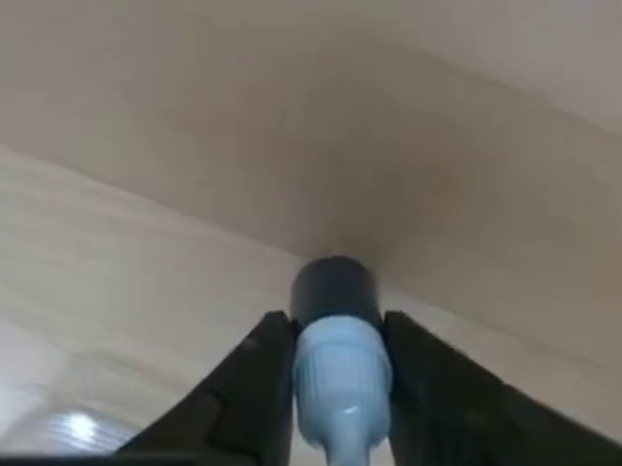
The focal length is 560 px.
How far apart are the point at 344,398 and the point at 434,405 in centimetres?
1.6

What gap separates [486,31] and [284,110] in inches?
1.54

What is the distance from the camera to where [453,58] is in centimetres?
10.2

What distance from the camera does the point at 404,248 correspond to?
0.117 m

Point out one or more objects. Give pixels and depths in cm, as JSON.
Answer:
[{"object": "tiny pale bottle", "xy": [340, 378], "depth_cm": 8.5}]

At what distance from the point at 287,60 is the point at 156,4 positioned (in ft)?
0.089

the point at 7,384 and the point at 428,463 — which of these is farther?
the point at 7,384

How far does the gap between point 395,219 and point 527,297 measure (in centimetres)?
3.3

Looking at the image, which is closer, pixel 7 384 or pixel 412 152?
pixel 412 152

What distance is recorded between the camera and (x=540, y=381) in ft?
0.413

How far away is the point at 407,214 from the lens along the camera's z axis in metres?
0.114

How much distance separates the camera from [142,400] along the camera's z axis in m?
0.141

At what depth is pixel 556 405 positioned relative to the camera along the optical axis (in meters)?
0.128

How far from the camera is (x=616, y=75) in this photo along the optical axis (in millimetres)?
100

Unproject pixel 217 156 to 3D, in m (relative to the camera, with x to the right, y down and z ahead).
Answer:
(-0.019, -0.016, 0.114)

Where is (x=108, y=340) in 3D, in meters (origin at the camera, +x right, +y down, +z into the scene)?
(-0.051, 0.027, 0.135)

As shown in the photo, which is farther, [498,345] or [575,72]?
[498,345]

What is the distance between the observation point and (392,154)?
4.34 inches
